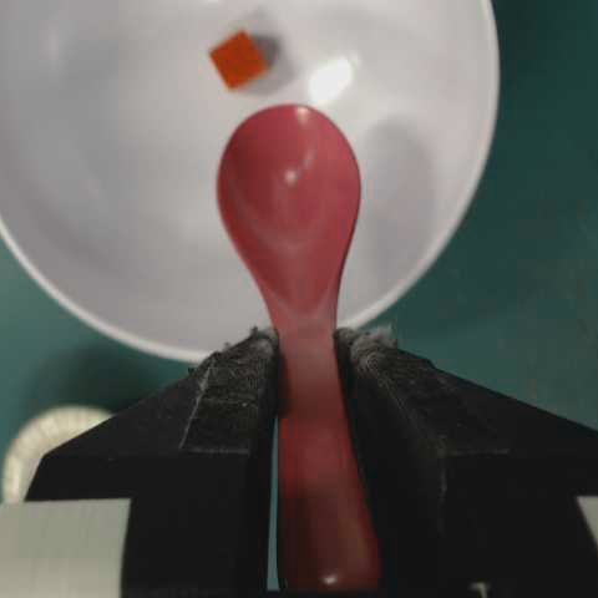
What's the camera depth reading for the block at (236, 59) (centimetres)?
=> I'd say 26.2cm.
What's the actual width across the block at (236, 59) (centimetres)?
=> 1.4cm wide.
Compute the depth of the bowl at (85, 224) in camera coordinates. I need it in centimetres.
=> About 25.7cm from the camera.
